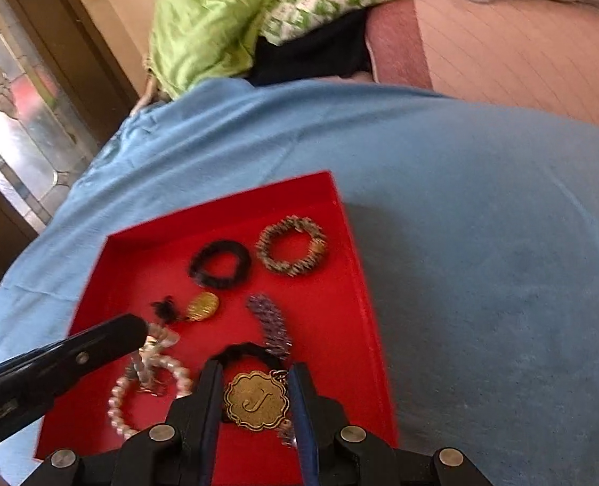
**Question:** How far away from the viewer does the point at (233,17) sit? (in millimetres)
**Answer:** 501 millimetres or so.

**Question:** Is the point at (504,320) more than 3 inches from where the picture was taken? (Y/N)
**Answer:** Y

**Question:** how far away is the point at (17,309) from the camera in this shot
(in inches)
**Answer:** The depth is 12 inches.

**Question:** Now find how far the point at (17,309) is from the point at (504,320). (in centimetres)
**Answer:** I get 53 centimetres.

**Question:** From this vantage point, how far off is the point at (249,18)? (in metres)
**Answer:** Its depth is about 0.53 metres.

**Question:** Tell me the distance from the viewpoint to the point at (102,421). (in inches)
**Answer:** Close to 7 inches.

